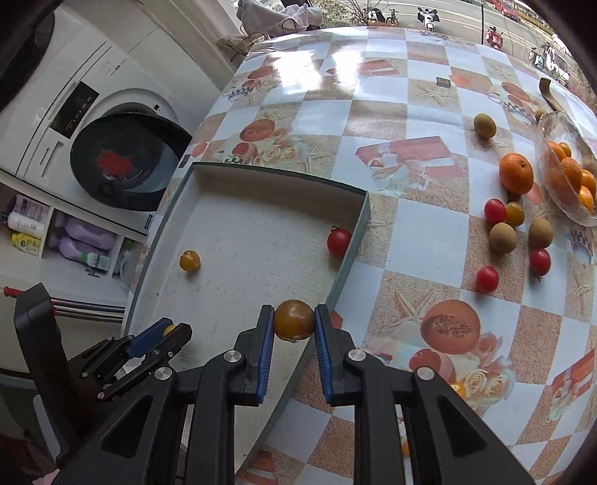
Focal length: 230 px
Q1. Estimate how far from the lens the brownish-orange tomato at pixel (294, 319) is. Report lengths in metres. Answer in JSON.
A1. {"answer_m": 0.108}

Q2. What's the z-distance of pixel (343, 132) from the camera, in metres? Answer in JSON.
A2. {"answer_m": 0.214}

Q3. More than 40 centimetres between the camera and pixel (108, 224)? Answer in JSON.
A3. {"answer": true}

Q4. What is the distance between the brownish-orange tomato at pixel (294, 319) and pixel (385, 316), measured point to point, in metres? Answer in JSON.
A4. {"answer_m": 0.088}

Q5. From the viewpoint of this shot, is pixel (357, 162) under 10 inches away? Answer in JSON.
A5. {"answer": true}

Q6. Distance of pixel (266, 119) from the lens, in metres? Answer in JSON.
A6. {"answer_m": 0.263}

